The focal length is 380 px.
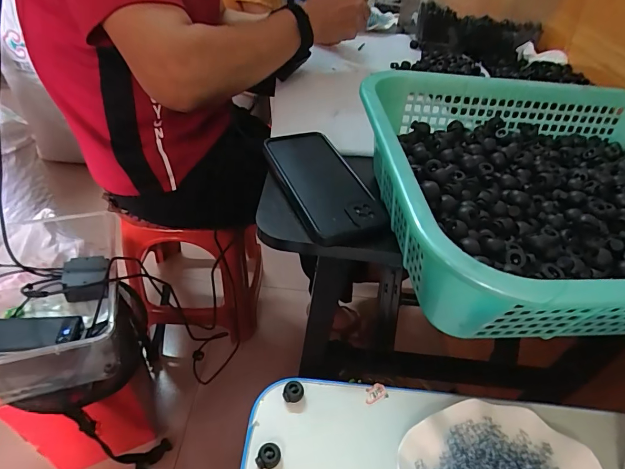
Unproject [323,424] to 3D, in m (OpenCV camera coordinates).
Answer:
(0.009, 0.166, 0.333)

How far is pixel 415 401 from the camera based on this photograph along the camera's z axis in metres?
0.356

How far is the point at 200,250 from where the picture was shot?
4.378 feet

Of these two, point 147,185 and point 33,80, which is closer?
point 147,185

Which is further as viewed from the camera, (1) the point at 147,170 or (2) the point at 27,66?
(2) the point at 27,66

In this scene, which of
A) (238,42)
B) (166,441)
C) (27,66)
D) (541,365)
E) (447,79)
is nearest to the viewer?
(447,79)

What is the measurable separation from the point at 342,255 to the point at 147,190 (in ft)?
1.587

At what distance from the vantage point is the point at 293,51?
55.2 cm

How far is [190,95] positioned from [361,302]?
36.41 inches

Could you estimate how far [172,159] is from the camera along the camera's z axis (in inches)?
27.08

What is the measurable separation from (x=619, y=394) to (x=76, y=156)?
185.4 cm

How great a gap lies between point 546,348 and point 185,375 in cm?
84.1

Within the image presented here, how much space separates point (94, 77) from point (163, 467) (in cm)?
81.0

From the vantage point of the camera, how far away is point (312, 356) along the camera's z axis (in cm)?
51.8

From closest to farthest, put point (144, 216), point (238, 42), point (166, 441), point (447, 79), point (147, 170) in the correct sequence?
point (447, 79) → point (238, 42) → point (147, 170) → point (144, 216) → point (166, 441)

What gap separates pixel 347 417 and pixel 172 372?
81.9cm

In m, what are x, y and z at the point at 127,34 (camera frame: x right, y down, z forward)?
(-0.211, -0.228, 0.434)

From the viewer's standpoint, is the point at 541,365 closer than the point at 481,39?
Yes

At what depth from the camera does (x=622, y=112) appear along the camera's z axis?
0.454 meters

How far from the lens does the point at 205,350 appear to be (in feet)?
3.239

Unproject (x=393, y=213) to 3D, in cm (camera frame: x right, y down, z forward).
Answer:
(7.4, -1.9, 34.8)

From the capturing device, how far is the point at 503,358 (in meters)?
0.526

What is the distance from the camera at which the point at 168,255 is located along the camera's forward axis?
1.322 m
